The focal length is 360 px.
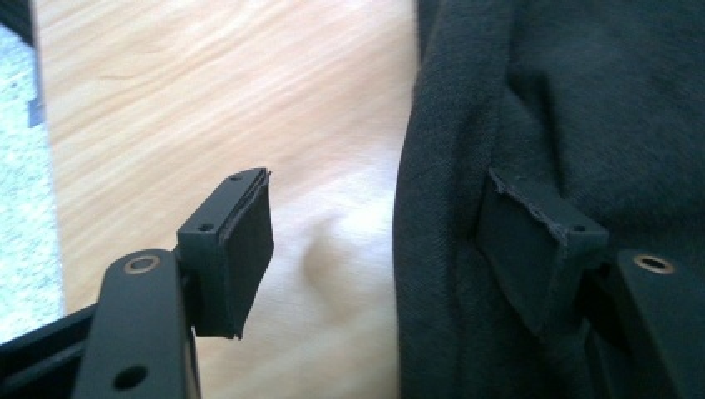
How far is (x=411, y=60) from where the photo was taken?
132 mm

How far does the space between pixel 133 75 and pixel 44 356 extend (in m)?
0.141

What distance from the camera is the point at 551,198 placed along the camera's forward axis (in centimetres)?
8.1

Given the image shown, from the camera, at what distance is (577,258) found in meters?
0.069

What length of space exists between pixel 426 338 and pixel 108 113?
0.162m

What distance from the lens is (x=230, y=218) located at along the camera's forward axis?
0.253 ft

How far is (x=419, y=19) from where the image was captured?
13.5 cm

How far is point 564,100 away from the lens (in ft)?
0.333

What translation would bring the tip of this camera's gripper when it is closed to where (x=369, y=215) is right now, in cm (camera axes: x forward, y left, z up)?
(0.6, 0.4, -0.3)

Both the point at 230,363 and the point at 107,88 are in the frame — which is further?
the point at 107,88

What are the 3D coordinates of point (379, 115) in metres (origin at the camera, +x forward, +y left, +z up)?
(0.128, -0.010, 0.030)

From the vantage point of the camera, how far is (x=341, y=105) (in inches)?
5.23

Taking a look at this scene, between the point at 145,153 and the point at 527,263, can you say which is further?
the point at 145,153

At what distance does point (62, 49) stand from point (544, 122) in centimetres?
22.2

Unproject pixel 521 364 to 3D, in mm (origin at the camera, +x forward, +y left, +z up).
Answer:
(85, -40, -39)

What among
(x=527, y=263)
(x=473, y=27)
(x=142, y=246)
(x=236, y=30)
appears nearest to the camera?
(x=527, y=263)

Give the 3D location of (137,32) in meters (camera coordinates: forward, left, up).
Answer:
(0.171, 0.103, 0.080)

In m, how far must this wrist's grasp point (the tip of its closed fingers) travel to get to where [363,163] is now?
0.020

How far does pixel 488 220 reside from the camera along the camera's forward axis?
0.094 m

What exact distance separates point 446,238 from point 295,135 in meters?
0.069

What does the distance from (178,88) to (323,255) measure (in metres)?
0.099

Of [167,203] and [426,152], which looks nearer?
[426,152]

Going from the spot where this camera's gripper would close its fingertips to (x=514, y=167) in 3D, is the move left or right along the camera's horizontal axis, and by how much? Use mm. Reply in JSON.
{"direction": "right", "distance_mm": 35}

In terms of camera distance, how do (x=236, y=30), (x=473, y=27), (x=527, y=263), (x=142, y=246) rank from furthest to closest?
(x=236, y=30)
(x=142, y=246)
(x=473, y=27)
(x=527, y=263)

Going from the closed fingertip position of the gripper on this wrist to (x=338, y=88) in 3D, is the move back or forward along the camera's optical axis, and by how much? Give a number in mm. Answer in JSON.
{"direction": "forward", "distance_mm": 24}

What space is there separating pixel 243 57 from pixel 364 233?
9.3 centimetres

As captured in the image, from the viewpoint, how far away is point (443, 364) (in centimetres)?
8.7
